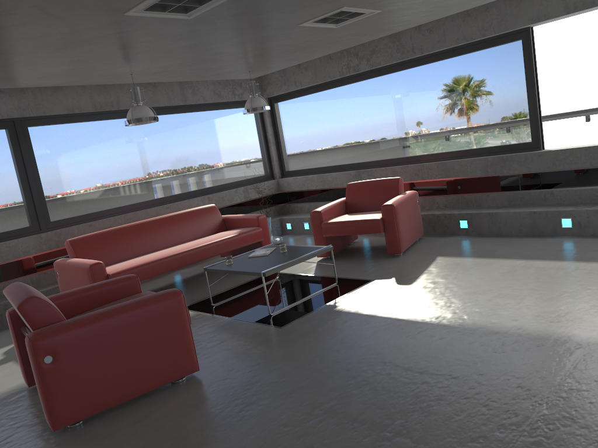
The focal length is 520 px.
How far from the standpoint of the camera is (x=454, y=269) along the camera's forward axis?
5.39 m

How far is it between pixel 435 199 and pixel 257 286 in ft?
9.95

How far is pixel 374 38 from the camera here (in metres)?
6.26

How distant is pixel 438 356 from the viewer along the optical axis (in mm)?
3483

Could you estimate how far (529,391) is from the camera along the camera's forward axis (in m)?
2.86

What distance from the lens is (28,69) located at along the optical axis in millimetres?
4805

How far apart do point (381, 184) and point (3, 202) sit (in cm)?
488

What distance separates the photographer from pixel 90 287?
432 cm

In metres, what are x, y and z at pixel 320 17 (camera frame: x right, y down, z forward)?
(0.19, -1.88, 4.71)

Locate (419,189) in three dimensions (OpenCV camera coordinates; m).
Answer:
(1.77, -0.51, 7.63)

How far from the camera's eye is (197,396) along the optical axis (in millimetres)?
3485

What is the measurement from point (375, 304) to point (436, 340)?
3.45 ft

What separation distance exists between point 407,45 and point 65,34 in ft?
15.8

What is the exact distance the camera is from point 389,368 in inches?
135

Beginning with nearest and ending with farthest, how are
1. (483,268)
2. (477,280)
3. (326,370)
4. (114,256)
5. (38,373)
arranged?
(38,373) < (326,370) < (477,280) < (483,268) < (114,256)

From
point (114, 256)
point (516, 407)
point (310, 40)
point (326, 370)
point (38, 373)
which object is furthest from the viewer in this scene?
point (114, 256)

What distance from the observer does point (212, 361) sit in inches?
159

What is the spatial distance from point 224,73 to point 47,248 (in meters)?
3.27

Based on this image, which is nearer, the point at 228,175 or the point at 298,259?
the point at 298,259

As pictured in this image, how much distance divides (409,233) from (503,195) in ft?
4.59

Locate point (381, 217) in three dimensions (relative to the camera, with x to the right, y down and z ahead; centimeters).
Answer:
(100, -7, 629)

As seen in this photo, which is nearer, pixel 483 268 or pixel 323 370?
pixel 323 370

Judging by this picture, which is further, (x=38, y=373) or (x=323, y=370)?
(x=323, y=370)
